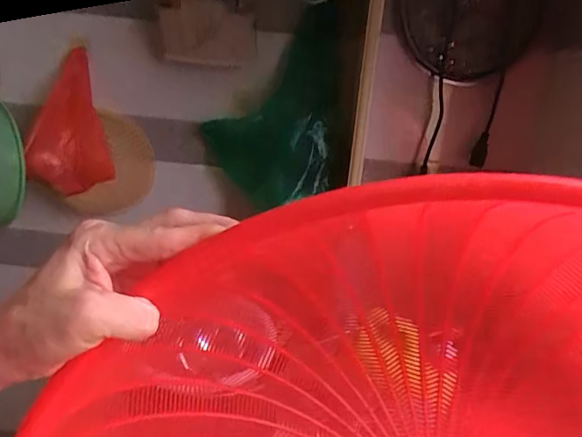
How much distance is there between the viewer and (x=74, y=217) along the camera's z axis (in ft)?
3.730

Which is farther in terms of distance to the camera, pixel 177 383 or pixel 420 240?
pixel 177 383

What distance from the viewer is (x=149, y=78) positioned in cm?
137.0

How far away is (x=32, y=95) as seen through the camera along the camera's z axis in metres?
1.151

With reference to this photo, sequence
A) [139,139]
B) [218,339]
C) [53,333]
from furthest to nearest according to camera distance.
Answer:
[139,139]
[218,339]
[53,333]

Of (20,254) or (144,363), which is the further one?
(20,254)

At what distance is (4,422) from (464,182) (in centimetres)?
157.6

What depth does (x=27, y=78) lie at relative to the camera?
1155 mm

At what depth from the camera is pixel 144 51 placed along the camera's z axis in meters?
1.301

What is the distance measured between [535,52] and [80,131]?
89.3 cm

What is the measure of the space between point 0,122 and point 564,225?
1.055m

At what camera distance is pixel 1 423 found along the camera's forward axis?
141.3cm

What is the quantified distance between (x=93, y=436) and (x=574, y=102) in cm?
82.5

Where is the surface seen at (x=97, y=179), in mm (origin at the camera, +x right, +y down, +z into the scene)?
(-414, -84, 1083)

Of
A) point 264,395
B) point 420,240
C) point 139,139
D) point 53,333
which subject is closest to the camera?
point 53,333

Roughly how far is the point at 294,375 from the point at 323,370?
27 millimetres

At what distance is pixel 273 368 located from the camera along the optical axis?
1.483 ft

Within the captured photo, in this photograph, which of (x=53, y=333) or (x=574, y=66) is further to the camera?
(x=574, y=66)

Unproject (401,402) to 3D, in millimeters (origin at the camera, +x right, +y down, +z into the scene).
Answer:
(103, 170, 468)

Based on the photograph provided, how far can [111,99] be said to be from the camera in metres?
1.522

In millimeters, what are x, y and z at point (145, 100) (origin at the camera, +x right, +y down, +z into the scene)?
(-415, -336, 1438)

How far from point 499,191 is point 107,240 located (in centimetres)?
20.0

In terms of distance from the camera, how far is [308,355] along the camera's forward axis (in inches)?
17.86
